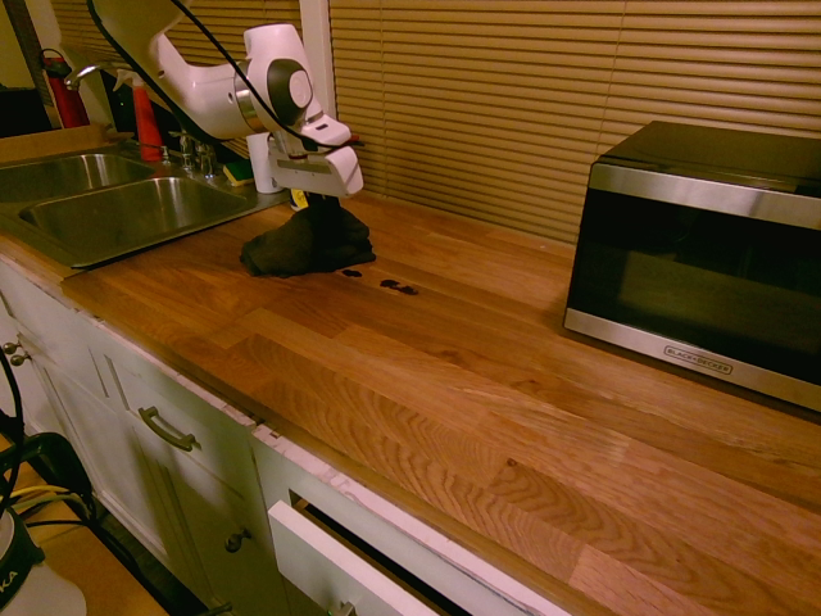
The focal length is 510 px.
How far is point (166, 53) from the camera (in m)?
0.604
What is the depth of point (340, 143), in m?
0.761
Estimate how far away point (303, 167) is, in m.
0.831
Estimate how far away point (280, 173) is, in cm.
88.3
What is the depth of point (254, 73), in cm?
64.4
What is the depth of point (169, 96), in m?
0.639
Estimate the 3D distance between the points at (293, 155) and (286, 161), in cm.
4.5
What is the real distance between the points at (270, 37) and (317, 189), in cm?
22.9
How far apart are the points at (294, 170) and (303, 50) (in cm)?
18.6
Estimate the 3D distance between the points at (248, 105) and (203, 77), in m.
0.074
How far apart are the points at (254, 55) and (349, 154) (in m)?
0.183
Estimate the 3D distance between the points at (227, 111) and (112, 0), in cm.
20.3
